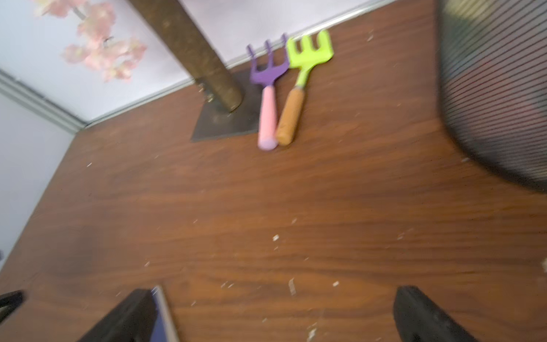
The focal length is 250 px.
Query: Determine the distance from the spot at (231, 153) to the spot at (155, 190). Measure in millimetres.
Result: Roughly 158 mm in a straight line.
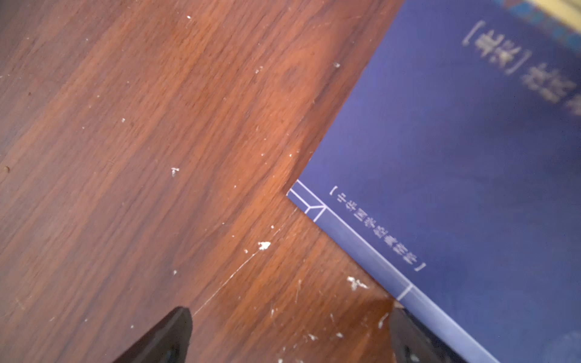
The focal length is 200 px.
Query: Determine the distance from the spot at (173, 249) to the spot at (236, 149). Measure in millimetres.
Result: Roughly 63 mm in a straight line.
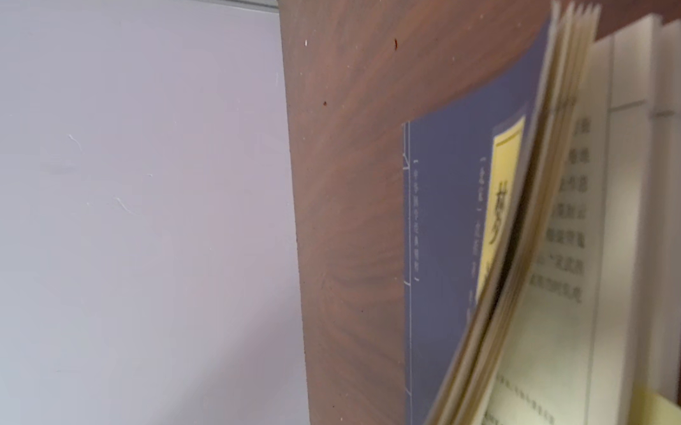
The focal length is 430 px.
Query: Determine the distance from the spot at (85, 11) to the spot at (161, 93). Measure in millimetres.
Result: Roughly 116 mm in a straight line.
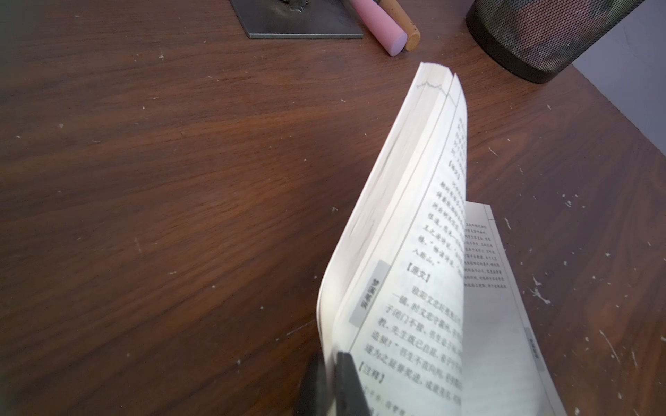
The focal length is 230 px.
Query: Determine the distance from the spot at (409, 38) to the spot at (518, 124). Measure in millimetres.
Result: Roughly 178 mm in a straight line.
